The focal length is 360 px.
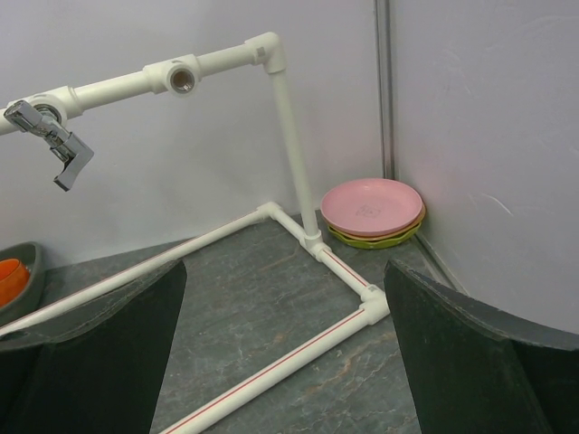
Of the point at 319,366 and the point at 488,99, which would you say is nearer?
the point at 488,99

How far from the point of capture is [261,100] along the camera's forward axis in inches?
28.13

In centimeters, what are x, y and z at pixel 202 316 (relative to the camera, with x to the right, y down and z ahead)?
(-14.8, 16.9, 60.8)

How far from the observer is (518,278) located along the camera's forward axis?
447mm

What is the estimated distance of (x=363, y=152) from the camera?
31.32 inches

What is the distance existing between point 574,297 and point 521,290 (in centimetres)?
8.1

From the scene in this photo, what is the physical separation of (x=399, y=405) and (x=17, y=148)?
825 millimetres

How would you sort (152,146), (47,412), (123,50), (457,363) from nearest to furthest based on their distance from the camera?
(47,412) < (457,363) < (123,50) < (152,146)

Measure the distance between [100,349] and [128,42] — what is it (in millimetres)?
692

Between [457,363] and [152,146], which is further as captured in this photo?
[152,146]

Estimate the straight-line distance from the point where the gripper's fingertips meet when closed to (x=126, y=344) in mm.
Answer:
69

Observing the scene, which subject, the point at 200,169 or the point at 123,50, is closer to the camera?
the point at 123,50

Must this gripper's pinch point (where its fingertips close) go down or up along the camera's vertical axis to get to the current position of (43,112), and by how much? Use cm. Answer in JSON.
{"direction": "up", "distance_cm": 12.7}

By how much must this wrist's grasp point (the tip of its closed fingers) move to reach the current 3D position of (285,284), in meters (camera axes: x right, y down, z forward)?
(-0.002, 0.098, 0.484)

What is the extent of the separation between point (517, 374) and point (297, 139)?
50.6cm

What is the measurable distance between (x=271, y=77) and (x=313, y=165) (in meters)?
0.329

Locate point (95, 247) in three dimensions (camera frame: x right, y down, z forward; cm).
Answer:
(-46.6, 7.1, 85.0)

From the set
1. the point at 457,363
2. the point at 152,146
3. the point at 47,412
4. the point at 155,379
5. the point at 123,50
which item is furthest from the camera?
the point at 152,146

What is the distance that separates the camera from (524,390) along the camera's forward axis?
6.3 centimetres

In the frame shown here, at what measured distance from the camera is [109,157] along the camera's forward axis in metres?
0.741

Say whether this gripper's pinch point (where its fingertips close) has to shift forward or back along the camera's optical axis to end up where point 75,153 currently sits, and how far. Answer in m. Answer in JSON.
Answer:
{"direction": "forward", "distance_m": 0.204}

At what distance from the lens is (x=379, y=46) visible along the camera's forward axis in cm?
67.4

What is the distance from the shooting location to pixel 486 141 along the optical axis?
453 mm

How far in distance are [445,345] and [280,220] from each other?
2.237 feet

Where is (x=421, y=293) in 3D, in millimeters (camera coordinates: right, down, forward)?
(41, 23, 109)

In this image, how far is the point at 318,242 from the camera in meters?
0.658

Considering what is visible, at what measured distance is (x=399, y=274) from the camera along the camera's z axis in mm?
131
